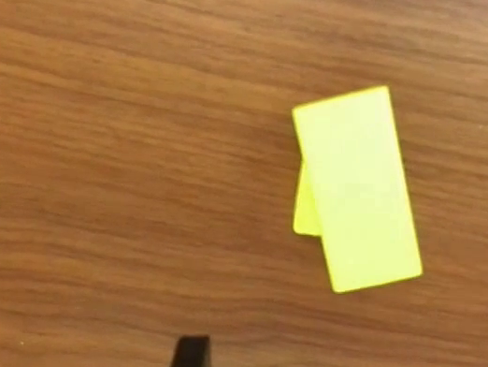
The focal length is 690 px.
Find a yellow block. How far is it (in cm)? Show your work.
Pixel: (353, 198)
Edge pixels: (329, 99), (365, 287)
Apparent size = sqrt((365 - 329)**2 + (287 - 99)**2) = 191 px
Actual size ~ 5.8 cm
Depth = focal length * actual size / apparent size = 690 * 5.8 / 191 = 21.0 cm
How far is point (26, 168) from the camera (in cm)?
26.0
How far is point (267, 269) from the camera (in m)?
0.267
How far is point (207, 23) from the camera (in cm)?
24.0
